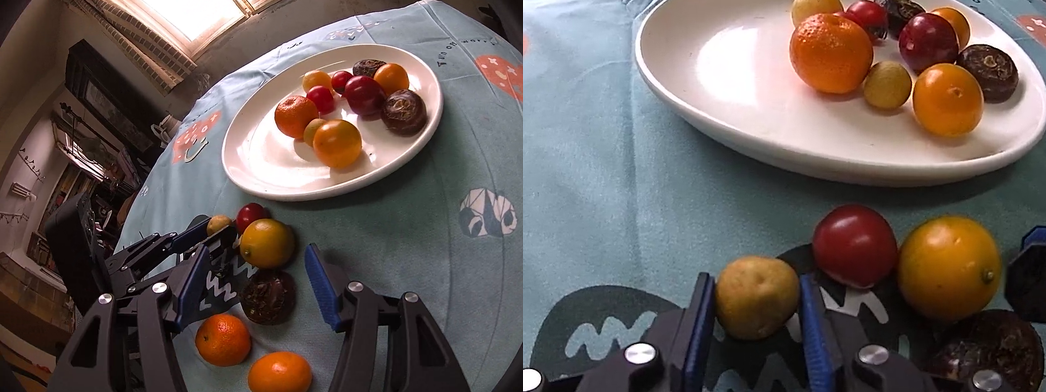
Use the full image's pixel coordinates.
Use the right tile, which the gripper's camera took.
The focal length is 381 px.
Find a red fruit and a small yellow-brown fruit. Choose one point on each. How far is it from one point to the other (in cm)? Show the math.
Red fruit: at (854, 246), depth ≈ 12.1 cm
Small yellow-brown fruit: at (757, 298), depth ≈ 10.8 cm
Difference in the image plane ≈ 3.5 cm
Depth difference = 12.1 − 10.8 = 1.3 cm
Straight-line distance = √(difference in the image plane² + depth difference²) = √(3.5² + 1.3²) = 3.7 cm
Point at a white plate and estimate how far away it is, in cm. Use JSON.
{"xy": [730, 91], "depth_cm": 20.5}
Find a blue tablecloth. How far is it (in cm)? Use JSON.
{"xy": [539, 190], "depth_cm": 16.3}
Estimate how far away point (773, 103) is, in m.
0.199
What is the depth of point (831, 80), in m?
0.187
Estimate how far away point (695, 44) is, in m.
0.233
